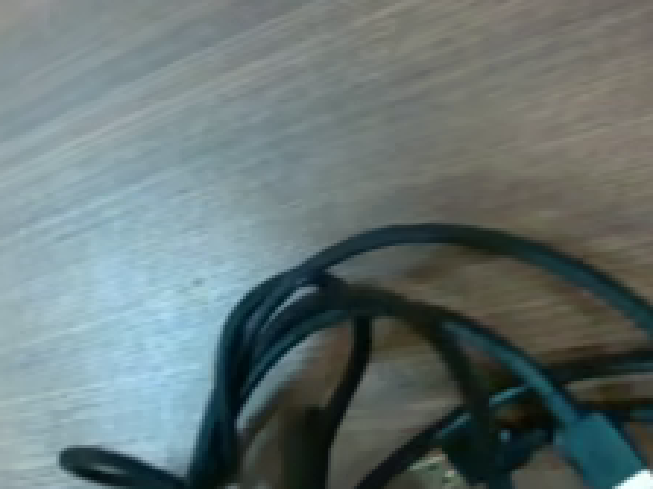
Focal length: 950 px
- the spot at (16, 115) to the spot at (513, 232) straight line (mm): 229
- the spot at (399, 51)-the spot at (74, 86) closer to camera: spot at (399, 51)
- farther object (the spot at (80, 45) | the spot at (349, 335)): spot at (80, 45)
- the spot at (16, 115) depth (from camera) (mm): 403
